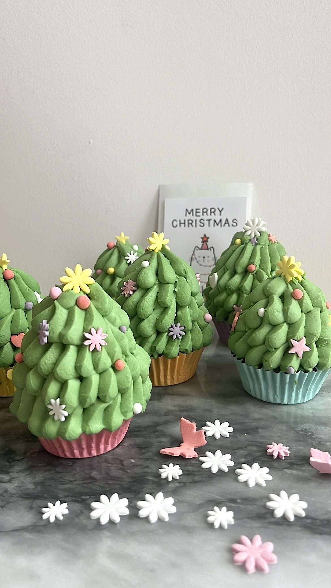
Checking: how far is the christmas tree cupcake located at (x=81, y=371) from the blue cupcake liner located at (x=280, y=384)? In centimeters, please. Just the number.

17.1

I'm curious how wide the white greeting card is. In centimeters, please. Just the number.

10.9

How much jaw opening does the christmas tree cupcake located at (x=81, y=371) require? In centimeters, please. Just the number.

9.3

